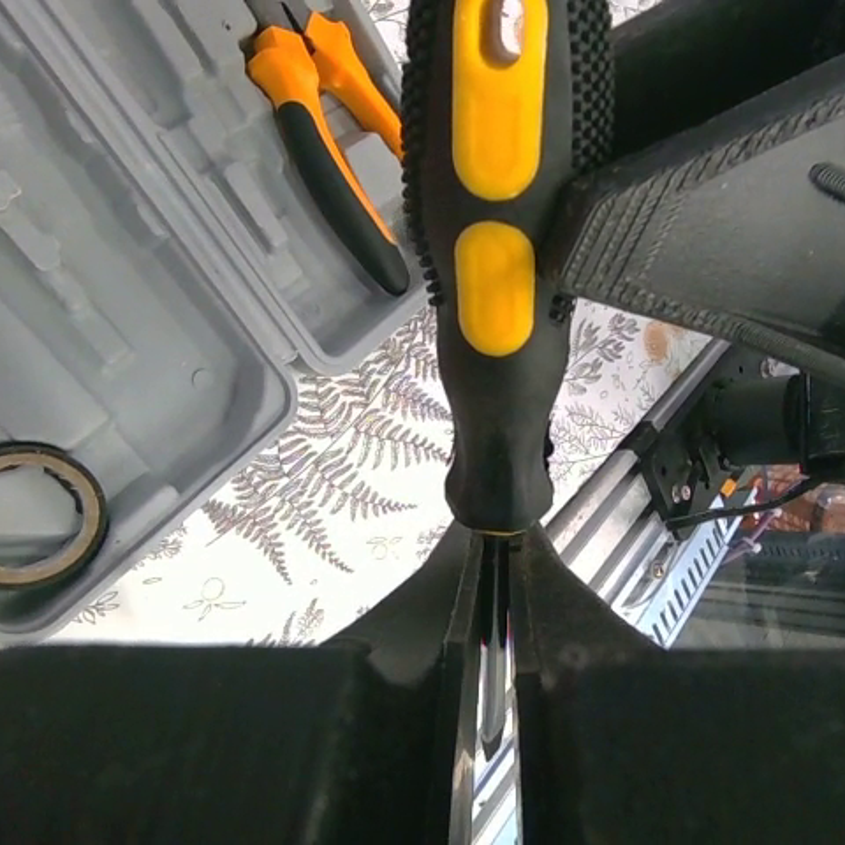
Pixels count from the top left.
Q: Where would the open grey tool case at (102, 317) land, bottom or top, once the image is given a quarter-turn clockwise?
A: top
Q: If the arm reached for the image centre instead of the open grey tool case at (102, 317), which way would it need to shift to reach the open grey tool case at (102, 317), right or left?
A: left
